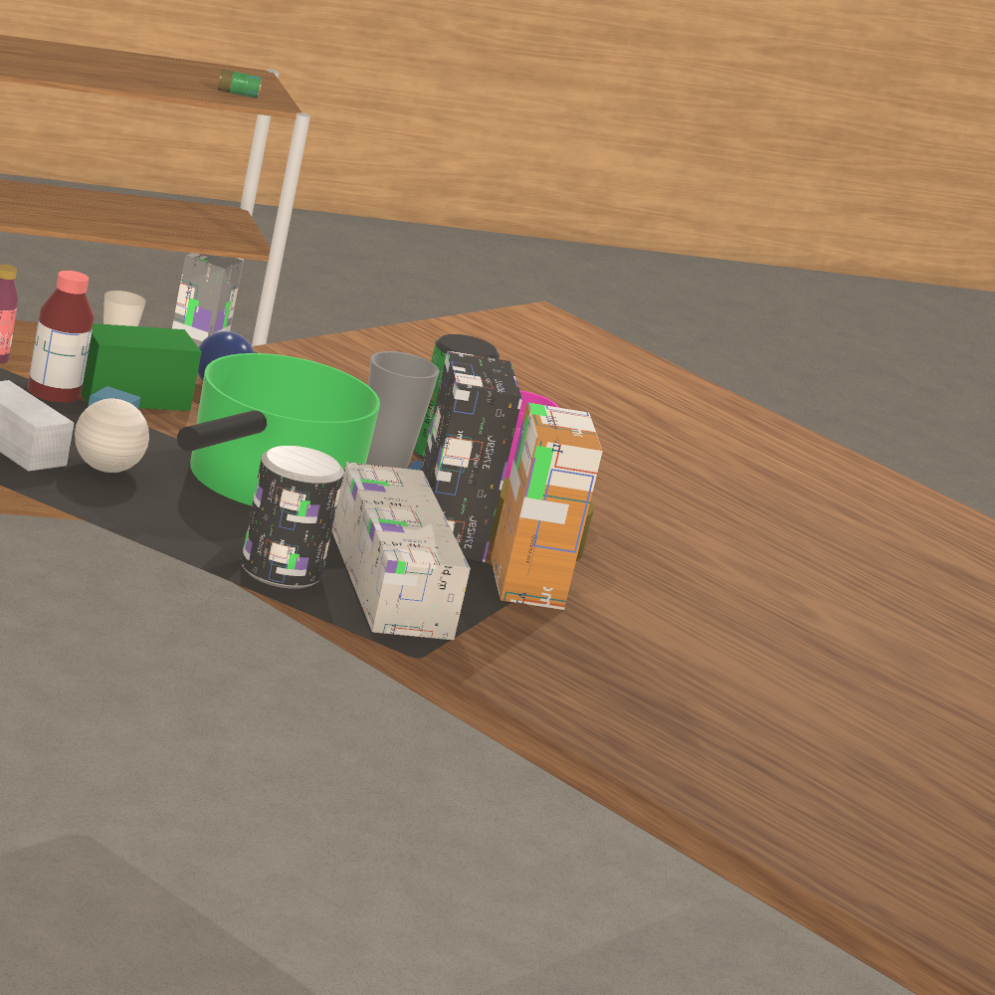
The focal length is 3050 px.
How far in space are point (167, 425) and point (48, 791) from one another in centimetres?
105.5

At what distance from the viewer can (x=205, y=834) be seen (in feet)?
12.833

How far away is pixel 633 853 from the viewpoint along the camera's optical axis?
4.112 m

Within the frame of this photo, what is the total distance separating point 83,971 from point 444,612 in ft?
3.559

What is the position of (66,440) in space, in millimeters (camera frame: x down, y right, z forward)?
(-53, -403, 2843)

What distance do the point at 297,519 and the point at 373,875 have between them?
51.72 inches

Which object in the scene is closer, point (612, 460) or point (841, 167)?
point (612, 460)

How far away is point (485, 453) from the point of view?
110.72 inches

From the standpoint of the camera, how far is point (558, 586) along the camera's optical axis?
2782 millimetres

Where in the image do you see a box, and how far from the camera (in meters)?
[400,551], 2.653 meters

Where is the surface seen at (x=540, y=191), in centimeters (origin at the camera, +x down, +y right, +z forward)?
(-66.7, 9.4, 663.6)

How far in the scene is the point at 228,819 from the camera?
3961 mm

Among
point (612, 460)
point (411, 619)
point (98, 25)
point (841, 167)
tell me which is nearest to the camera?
point (411, 619)

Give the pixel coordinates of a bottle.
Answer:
[62, 340]

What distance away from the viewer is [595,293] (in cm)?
639.4

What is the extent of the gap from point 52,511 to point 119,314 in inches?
12.82

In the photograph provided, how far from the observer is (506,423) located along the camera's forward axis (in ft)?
9.196

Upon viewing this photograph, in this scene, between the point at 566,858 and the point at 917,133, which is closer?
the point at 566,858

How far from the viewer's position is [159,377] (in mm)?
3026
